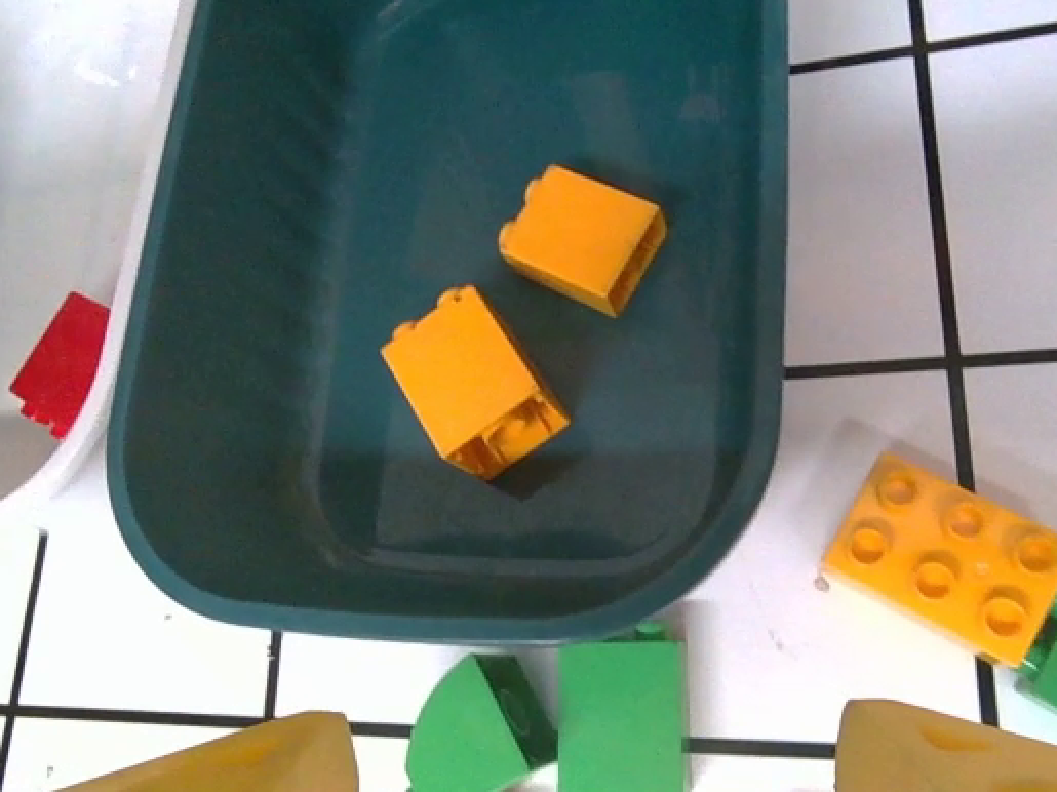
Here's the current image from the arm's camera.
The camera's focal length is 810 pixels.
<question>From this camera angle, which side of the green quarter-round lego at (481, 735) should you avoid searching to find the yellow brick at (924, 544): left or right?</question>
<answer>left</answer>
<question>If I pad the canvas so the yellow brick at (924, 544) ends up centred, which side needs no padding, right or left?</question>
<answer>left</answer>
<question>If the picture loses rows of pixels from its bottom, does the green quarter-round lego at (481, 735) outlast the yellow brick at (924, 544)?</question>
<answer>no</answer>
